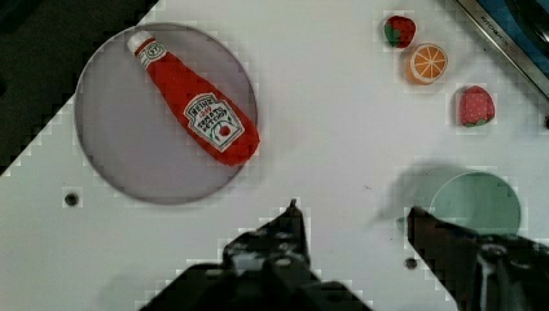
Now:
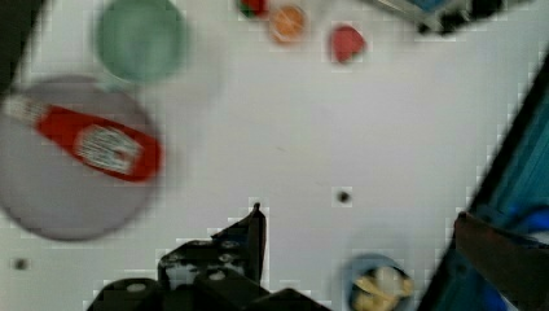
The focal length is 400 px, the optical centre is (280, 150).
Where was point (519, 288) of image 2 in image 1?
on the gripper
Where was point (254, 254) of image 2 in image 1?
on the gripper
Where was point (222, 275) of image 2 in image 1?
on the gripper
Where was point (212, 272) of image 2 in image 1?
on the gripper
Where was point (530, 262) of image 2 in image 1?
on the gripper
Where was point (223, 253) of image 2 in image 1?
on the gripper
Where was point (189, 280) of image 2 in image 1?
on the gripper
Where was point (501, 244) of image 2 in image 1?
on the gripper
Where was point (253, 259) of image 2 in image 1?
on the gripper
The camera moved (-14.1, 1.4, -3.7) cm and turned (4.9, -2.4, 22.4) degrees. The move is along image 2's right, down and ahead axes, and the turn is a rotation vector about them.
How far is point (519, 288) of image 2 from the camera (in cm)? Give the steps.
Same point in image 1: it moves with the camera, so can't triangulate
Depth ~ 12.6 cm
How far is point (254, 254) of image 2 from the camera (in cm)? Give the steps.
Same point in image 1: it moves with the camera, so can't triangulate
Depth ~ 12.1 cm
